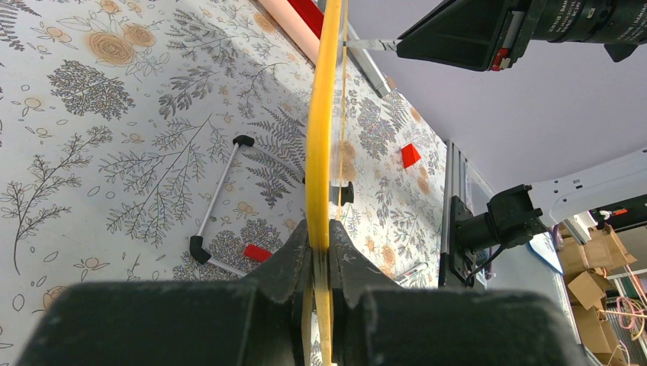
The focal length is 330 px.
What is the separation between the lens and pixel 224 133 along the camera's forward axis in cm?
36.6

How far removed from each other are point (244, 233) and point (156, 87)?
0.174m

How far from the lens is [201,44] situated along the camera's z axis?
0.401 metres

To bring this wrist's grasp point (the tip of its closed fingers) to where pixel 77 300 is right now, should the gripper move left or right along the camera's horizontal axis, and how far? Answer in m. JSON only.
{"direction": "left", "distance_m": 0.023}

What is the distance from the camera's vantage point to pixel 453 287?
1.786ft

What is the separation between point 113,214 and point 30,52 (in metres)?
0.152

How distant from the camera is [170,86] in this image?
0.344 m

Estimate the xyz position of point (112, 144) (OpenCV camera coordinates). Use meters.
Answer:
(-0.182, -0.036, 0.278)

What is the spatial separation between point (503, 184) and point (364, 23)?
0.572m

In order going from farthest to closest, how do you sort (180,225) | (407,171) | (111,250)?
(407,171) > (180,225) > (111,250)

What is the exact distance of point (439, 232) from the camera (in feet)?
1.974

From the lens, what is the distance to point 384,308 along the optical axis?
0.105 feet

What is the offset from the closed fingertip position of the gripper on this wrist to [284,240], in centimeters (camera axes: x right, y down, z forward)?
(-4.1, 4.0, 20.7)

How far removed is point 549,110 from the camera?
0.744 metres

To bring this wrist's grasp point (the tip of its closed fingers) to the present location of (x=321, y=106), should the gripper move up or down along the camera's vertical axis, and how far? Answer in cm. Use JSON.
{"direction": "up", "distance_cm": 4.3}

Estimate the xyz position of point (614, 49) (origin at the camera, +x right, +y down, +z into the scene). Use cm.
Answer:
(25.4, -12.1, 28.5)

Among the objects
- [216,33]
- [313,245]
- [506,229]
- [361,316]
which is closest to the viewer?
[361,316]

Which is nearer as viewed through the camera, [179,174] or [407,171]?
[179,174]

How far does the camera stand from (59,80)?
272mm

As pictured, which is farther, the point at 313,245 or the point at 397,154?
the point at 397,154

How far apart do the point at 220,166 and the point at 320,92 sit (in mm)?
263

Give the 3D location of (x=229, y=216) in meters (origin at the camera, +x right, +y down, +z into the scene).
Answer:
(-0.095, 0.029, 0.324)

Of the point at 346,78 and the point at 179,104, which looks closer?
the point at 179,104

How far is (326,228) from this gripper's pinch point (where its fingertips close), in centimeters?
4.7

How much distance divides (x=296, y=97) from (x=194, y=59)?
15.3cm

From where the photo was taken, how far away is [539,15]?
251mm

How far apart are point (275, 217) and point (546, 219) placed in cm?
43.4
